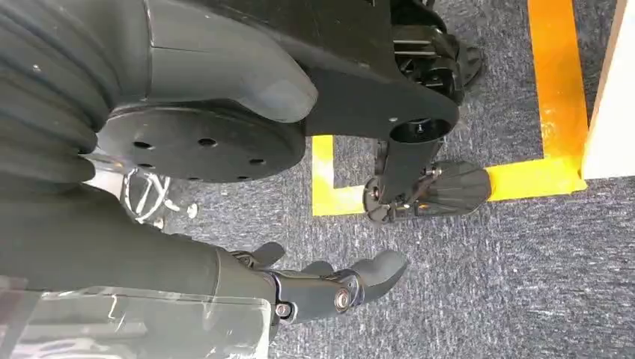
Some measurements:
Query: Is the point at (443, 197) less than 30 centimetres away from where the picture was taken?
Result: nope
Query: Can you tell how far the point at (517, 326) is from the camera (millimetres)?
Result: The depth is 512 millimetres.
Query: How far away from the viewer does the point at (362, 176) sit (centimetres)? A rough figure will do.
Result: It's 73 centimetres away.
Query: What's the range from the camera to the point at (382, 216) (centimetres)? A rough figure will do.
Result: It's about 66 centimetres away.
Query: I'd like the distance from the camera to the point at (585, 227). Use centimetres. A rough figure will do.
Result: 48 centimetres, roughly.
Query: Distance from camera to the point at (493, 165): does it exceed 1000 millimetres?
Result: nope
